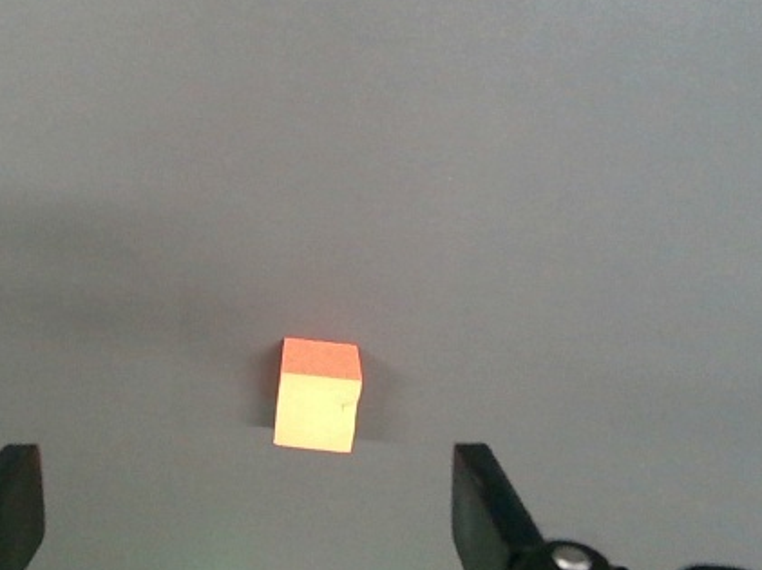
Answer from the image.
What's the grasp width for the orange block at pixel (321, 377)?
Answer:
My estimate is 5.8 centimetres.
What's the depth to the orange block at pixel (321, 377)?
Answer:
I'd estimate 52.1 centimetres.
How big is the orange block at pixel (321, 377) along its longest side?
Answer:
Probably 8.4 centimetres.
